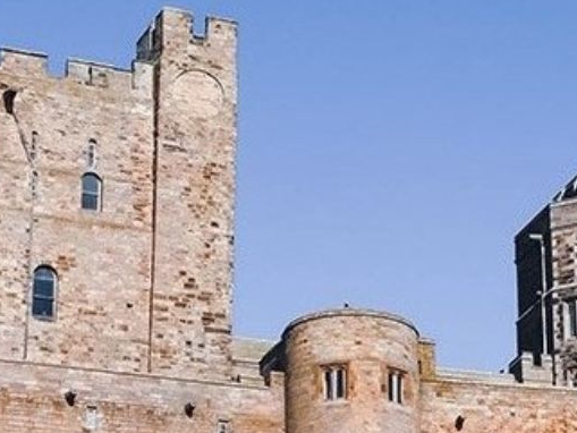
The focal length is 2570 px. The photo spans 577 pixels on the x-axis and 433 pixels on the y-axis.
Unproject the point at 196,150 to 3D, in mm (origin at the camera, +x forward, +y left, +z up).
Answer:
(71443, 2508, 1817)

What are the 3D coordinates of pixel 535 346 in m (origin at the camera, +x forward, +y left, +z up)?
(77.55, -7.46, -3.92)

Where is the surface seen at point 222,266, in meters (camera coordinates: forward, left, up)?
(70.05, 1.77, -1.37)

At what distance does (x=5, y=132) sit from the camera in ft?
229

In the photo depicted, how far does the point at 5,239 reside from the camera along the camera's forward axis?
225 ft

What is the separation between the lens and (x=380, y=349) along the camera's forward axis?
6372 centimetres

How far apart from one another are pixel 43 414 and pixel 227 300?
348 inches

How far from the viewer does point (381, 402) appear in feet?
208

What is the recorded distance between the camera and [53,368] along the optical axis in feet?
207

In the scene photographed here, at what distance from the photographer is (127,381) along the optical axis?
209 feet

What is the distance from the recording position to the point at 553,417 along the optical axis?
2628 inches

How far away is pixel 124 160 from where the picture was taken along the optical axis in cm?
7086

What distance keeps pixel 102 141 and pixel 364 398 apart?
1212cm

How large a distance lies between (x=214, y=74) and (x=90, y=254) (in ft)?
21.9

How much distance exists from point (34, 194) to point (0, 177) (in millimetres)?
991

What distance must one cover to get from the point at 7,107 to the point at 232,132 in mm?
6246

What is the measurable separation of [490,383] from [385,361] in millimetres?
3931

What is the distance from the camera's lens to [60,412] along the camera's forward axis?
6268cm
